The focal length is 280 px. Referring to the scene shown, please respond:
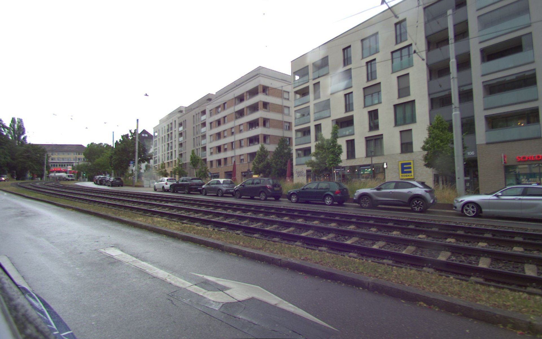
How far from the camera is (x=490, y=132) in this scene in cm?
2352

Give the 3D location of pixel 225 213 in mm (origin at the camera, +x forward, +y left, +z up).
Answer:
(12085, 1777, -1864)

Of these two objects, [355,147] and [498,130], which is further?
[355,147]

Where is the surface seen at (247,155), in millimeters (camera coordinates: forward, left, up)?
(52376, 3617, 2368)

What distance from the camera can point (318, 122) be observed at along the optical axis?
38.7 meters

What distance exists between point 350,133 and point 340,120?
2750mm

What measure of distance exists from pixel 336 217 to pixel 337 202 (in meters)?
5.67

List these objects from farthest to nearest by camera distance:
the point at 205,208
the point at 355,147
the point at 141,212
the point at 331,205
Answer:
the point at 355,147, the point at 331,205, the point at 205,208, the point at 141,212

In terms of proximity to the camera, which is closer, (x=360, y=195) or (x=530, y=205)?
(x=530, y=205)

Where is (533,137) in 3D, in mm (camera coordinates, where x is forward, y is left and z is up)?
(21402, -20232, 2297)

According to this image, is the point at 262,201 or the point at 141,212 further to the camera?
the point at 262,201

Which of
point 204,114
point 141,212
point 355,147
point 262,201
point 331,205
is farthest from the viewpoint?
point 204,114

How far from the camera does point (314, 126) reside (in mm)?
39422

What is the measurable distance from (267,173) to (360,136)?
470 inches

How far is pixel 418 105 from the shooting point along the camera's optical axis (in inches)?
1109

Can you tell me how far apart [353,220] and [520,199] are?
6974mm

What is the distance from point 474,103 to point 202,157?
5511 centimetres

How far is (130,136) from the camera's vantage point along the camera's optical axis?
1874 inches

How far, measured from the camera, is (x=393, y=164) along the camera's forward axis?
30067 millimetres

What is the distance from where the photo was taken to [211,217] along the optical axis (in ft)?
35.4

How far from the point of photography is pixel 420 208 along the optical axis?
13.7 m

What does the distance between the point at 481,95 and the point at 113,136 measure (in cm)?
7050

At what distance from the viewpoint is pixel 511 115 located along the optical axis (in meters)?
23.9
